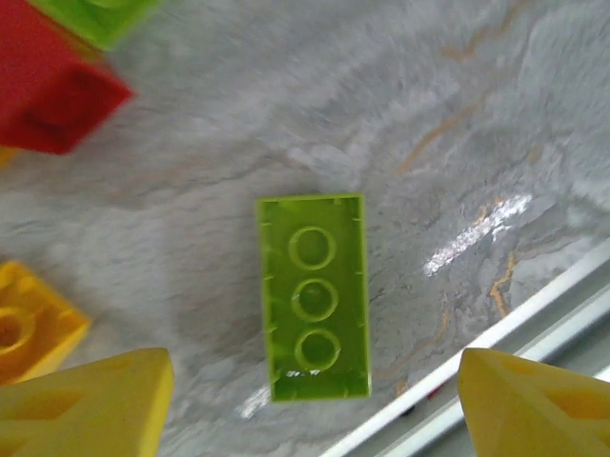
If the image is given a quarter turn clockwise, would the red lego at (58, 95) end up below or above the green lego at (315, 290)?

above

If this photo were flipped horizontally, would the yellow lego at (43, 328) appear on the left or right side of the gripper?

right

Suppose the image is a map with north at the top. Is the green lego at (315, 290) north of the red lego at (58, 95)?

no

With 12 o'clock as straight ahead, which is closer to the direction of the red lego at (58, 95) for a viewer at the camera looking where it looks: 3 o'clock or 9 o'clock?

9 o'clock

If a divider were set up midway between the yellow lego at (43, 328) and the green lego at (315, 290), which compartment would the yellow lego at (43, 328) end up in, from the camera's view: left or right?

left

